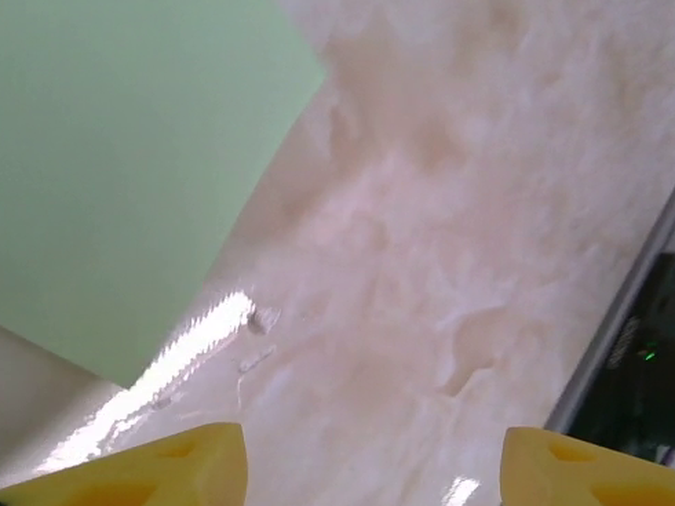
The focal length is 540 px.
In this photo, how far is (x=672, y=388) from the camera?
271mm

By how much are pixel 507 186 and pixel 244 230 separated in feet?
0.411

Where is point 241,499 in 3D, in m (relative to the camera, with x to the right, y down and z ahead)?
(-0.016, 0.042, 0.093)

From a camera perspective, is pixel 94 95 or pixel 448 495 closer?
pixel 94 95

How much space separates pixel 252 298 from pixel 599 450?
86 millimetres

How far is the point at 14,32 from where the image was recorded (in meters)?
0.100

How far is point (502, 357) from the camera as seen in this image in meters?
0.222

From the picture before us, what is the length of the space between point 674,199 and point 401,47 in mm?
307

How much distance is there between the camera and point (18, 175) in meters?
0.102

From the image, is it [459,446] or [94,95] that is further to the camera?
[459,446]

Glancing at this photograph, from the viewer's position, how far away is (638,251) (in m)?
0.332

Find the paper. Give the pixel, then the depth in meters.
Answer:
(105, 124), 0.111 meters

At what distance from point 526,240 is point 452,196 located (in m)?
0.058

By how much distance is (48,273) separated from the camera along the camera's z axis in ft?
0.348

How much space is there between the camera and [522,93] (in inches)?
8.72

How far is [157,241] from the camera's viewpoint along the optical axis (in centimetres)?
12.0

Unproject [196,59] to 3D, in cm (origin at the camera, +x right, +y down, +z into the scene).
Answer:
(-3.2, -4.3, 12.3)
